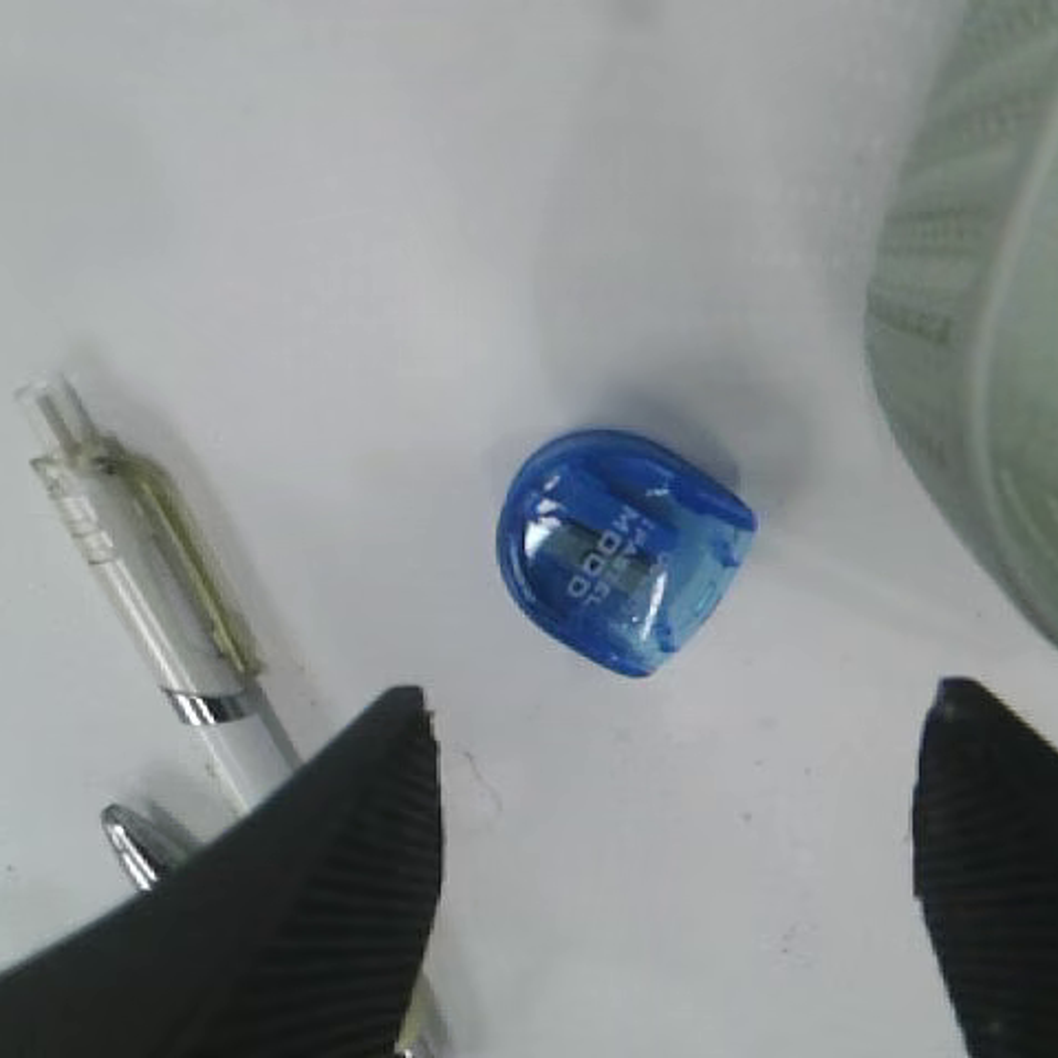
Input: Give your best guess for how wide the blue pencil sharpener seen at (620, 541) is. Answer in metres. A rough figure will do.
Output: 0.04 m, roughly.
